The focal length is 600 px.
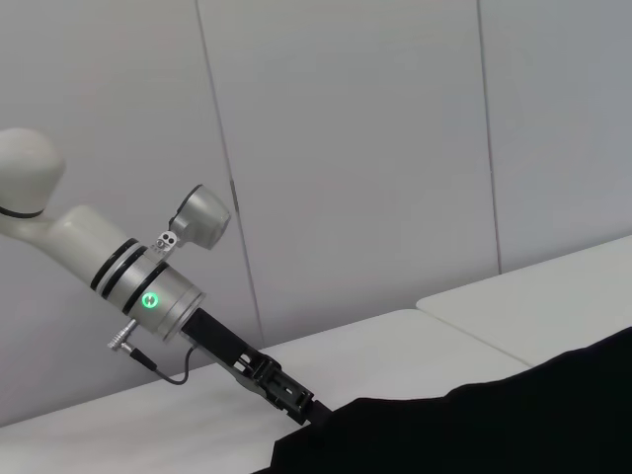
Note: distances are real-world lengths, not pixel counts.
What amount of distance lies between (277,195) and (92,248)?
1.162ft

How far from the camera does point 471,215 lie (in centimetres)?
93.2

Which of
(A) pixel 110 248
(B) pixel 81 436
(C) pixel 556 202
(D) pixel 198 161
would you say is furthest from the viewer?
(C) pixel 556 202

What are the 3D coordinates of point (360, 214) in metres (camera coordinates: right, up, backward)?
(0.057, 0.035, -0.879)

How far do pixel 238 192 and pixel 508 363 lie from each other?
41.0 cm

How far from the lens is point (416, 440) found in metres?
0.53

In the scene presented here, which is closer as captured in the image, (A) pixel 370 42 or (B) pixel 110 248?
(B) pixel 110 248

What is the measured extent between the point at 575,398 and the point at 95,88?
637mm

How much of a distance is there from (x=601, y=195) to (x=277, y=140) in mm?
554

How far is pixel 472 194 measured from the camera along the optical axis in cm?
92.4

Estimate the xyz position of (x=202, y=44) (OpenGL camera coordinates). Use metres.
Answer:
(-0.151, 0.246, -0.764)

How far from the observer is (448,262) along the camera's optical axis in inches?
37.05

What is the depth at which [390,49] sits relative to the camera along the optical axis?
833mm

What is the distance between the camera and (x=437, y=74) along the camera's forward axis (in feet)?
2.83

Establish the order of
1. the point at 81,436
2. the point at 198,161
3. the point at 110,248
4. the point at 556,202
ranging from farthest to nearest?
1. the point at 556,202
2. the point at 198,161
3. the point at 81,436
4. the point at 110,248

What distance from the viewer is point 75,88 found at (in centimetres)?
73.3

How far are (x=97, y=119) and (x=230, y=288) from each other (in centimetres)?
28.3

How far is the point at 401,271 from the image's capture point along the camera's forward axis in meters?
0.92

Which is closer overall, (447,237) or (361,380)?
(361,380)

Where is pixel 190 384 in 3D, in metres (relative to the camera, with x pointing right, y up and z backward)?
(-0.162, -0.179, -0.737)

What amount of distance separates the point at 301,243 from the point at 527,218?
375 mm

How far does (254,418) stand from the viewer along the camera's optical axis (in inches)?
24.89
